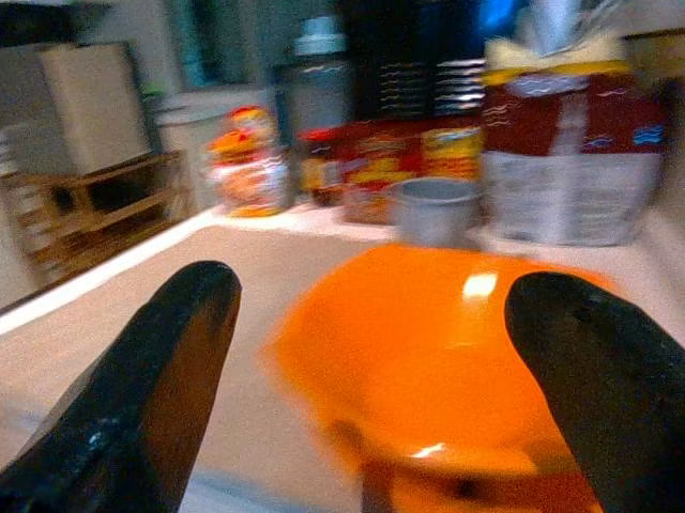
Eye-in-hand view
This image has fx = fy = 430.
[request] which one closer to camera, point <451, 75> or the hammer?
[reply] This photo doesn't show any hammer.
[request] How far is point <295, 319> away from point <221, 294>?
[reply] 164 mm
